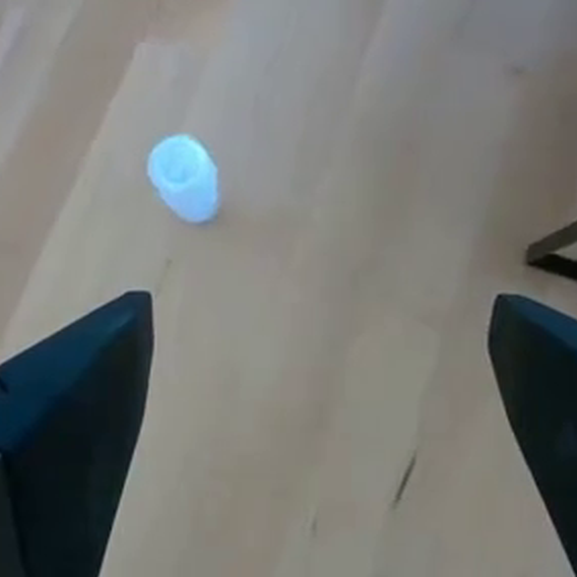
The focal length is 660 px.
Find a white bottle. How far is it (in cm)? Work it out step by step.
Position in the image: (183, 171)
Endpoints: (159, 193), (213, 166)
Span in the image = √((213 - 159)² + (193 - 166)²) = 60 px
Physical span ≈ 3.2 cm
Depth = focal length · physical span / span in the image = 660 · 3.2 / 60 = 35.2 cm
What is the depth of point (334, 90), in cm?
41.0
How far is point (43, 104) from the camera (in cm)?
41.9
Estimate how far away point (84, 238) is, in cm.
39.4
